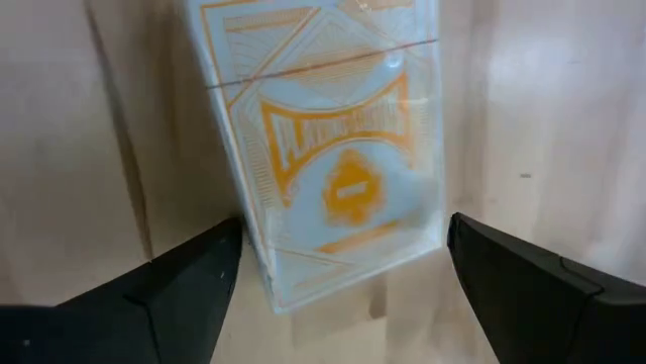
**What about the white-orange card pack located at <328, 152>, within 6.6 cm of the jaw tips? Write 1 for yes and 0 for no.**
1

